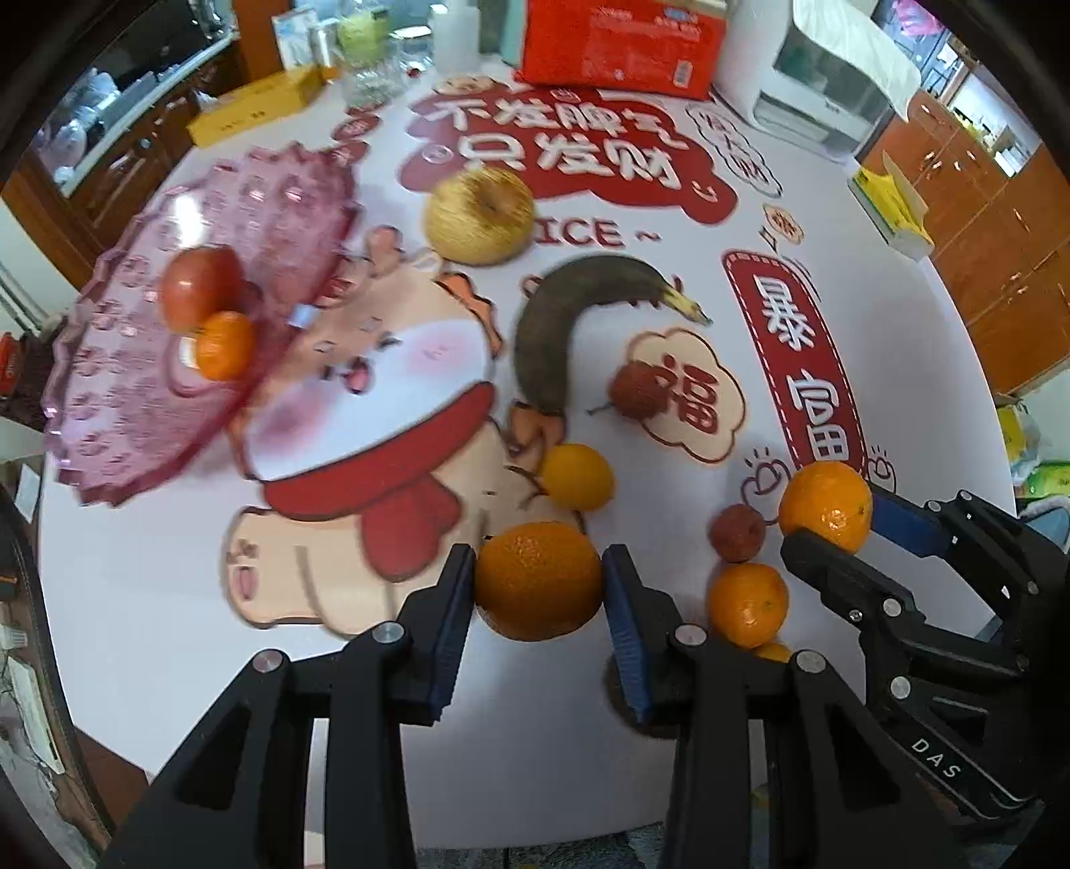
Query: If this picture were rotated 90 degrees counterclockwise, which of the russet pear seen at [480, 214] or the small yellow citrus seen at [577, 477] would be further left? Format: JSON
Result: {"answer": "the russet pear"}
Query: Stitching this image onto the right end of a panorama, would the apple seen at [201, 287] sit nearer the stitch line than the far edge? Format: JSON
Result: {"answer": "yes"}
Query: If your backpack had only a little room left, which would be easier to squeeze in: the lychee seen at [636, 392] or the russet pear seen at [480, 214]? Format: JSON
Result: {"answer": "the lychee"}
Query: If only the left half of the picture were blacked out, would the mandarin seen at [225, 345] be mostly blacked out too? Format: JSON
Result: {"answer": "yes"}
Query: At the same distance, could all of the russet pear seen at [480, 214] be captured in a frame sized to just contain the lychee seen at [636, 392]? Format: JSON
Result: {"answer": "no"}
